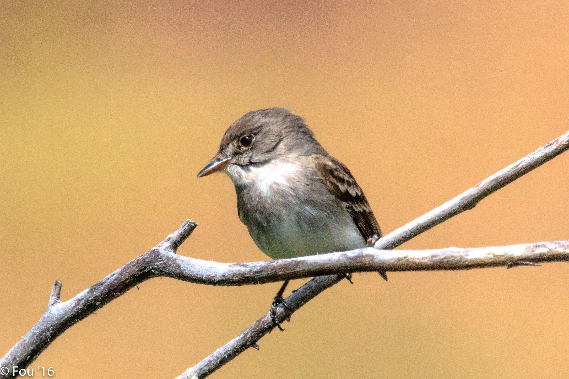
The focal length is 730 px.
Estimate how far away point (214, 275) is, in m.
0.233
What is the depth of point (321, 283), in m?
0.291
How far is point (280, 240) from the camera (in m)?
0.315
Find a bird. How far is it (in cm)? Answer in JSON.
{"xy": [291, 189], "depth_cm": 31.6}
